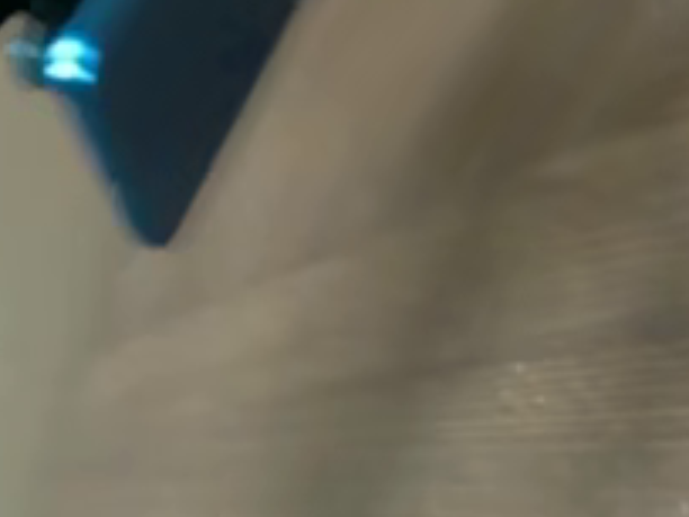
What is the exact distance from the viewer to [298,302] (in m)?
0.585

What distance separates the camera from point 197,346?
707 millimetres

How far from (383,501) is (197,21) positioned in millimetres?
234

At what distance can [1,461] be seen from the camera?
100.3cm

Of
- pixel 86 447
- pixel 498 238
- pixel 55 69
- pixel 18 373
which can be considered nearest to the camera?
pixel 55 69

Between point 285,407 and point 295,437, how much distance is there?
0.081 feet

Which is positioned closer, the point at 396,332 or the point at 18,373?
the point at 396,332

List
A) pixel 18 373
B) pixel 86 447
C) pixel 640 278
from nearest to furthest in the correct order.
pixel 640 278 → pixel 86 447 → pixel 18 373

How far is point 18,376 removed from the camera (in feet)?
3.355

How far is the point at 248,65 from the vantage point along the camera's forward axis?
0.295 metres

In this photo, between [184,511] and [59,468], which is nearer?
[184,511]

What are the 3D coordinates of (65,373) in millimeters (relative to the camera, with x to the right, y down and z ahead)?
(-261, 107, 1008)

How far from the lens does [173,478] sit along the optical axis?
65.1cm

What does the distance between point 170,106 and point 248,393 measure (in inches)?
13.78

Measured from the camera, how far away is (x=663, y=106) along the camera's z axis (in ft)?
1.229

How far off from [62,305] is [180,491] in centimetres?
46.7

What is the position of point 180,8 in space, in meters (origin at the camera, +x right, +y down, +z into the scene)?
(-0.039, -0.060, 0.256)

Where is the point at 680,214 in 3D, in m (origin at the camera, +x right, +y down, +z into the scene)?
(0.101, -0.014, 0.348)

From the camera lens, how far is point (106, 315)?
953 mm

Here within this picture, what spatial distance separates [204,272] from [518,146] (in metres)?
0.348

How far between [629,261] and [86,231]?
0.795m

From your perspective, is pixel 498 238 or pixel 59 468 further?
pixel 59 468

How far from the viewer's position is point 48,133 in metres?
1.077
